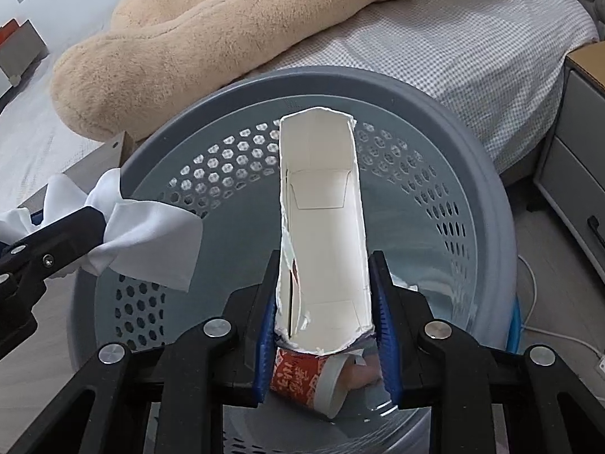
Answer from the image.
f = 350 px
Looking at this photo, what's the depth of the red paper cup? As far as I can tell, the red paper cup is 288 mm from the camera.
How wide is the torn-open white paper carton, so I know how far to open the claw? The breadth of the torn-open white paper carton is about 24 mm.
